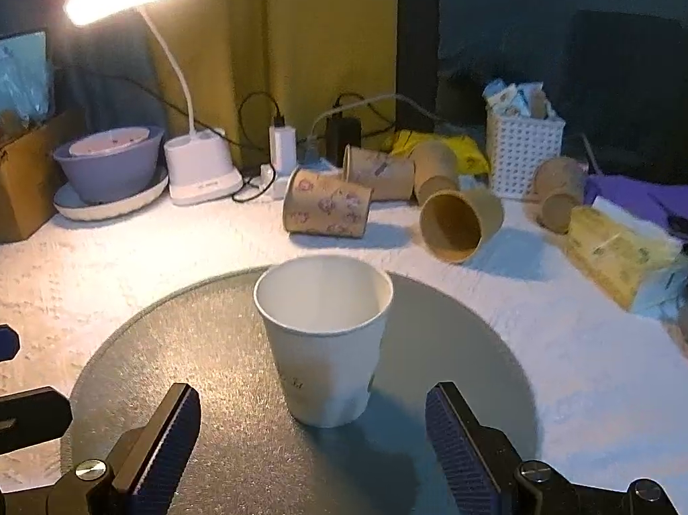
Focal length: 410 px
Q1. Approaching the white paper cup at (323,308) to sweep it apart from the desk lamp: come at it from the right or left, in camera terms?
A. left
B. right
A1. A. left

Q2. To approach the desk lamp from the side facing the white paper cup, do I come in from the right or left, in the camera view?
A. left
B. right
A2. B. right

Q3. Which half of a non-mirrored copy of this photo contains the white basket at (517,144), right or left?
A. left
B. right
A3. B. right

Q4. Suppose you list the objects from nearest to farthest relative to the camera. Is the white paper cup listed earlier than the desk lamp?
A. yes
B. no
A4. A. yes

